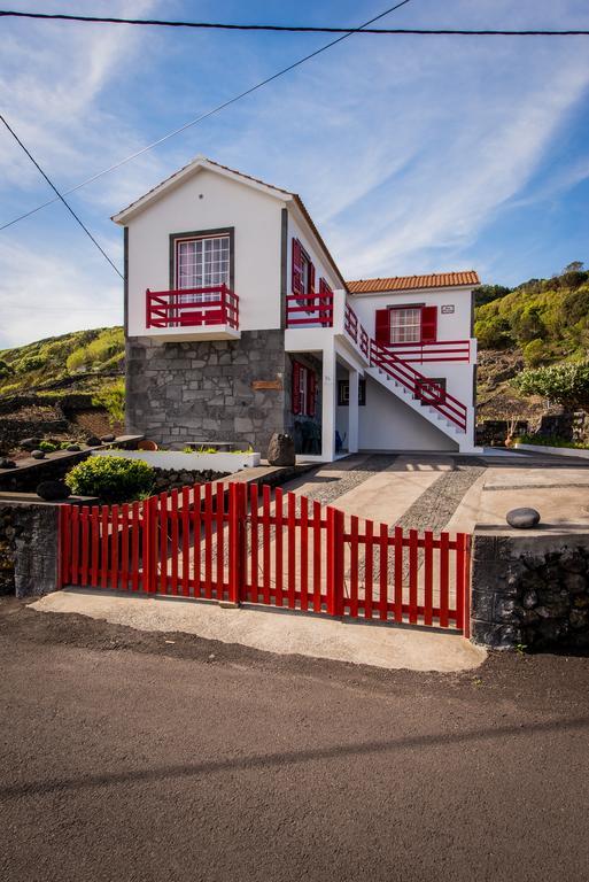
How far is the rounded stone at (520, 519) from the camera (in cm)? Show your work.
Endpoints: (505, 518), (540, 518)
True size: about 30.2 cm
Size in the image = 540 - 505 = 35 px
Focal length: about 480 px
Distance = focal length * true size / size in the image = 480 * 30.2 / 35 = 414.2 cm
